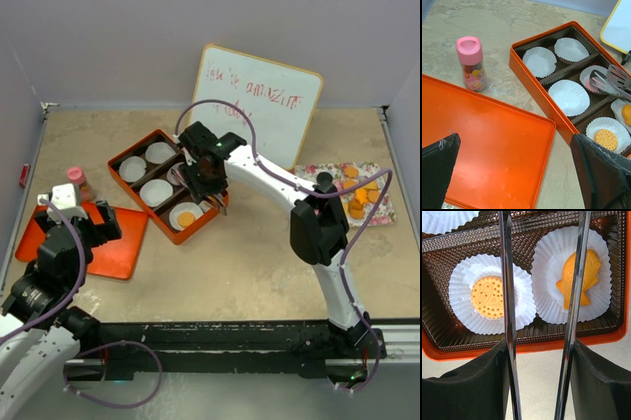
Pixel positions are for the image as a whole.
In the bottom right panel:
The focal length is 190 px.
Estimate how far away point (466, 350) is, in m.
0.20
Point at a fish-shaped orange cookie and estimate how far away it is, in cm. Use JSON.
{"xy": [589, 274], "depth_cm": 17.8}
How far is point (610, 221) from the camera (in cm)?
15.2
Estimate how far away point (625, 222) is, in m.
0.13
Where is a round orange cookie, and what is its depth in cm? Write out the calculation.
Location: (489, 297)
Opposite edges: (486, 276), (488, 318)
Size in the image = √((488 - 486)² + (318 - 276)²) = 42 px
Physical size ≈ 4.6 cm
Distance from the camera = focal length × physical size / size in the image = 190 × 4.6 / 42 = 20.8 cm
